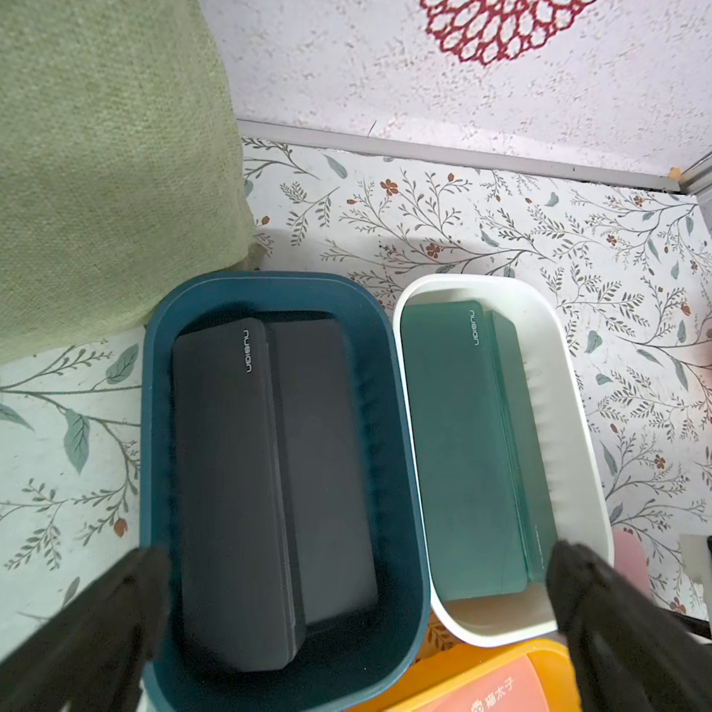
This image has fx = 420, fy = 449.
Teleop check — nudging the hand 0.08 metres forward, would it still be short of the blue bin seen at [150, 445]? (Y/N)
Y
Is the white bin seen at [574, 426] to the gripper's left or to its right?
Right
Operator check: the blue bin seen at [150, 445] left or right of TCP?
Left
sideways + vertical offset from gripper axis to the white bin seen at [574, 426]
Right: 16.7 centimetres, down: 13.5 centimetres
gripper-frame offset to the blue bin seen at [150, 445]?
Left: 12.5 centimetres, down: 7.7 centimetres, forward: 12.6 centimetres
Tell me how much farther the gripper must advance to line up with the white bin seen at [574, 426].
21.3 centimetres
